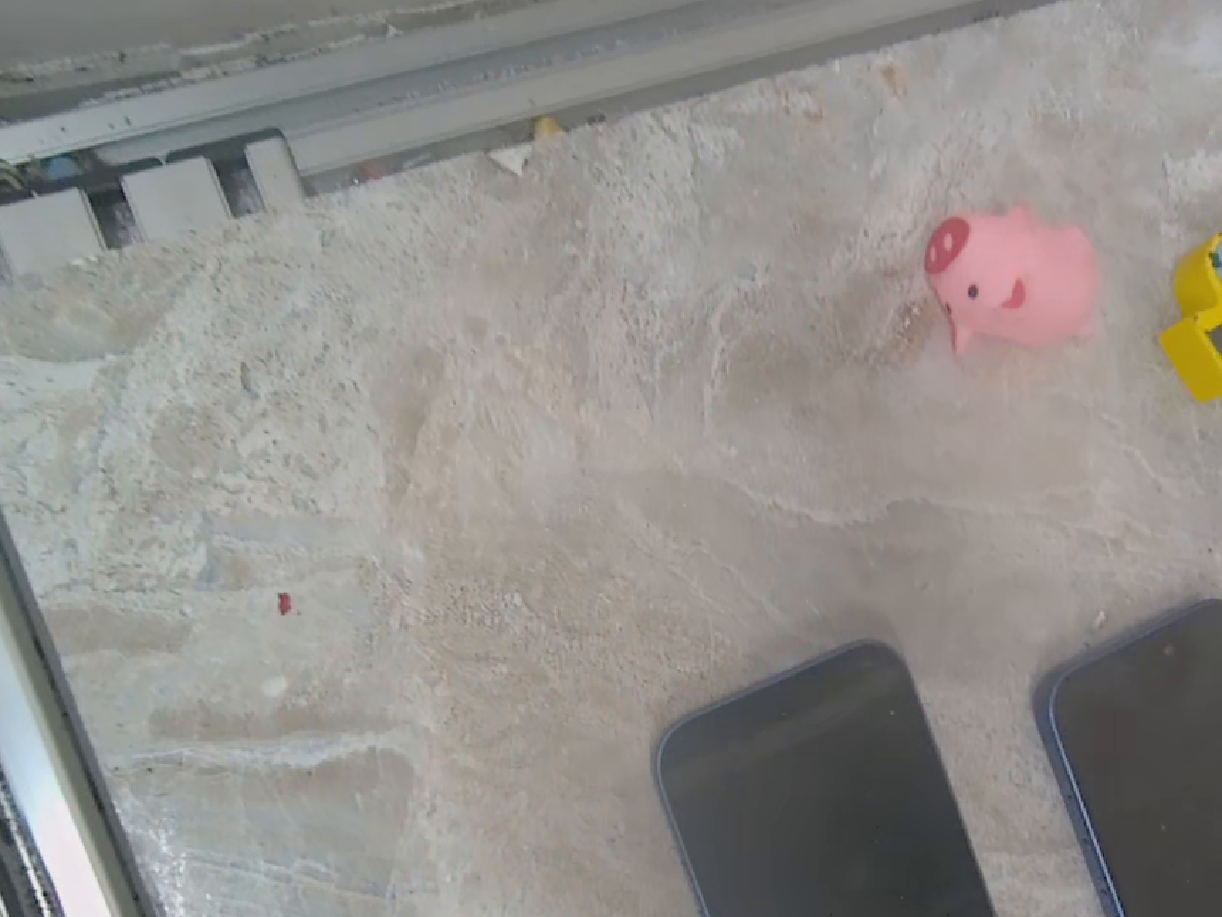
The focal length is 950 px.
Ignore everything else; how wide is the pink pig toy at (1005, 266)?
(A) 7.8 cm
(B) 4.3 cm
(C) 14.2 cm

B

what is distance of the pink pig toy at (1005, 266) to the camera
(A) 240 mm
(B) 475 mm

A

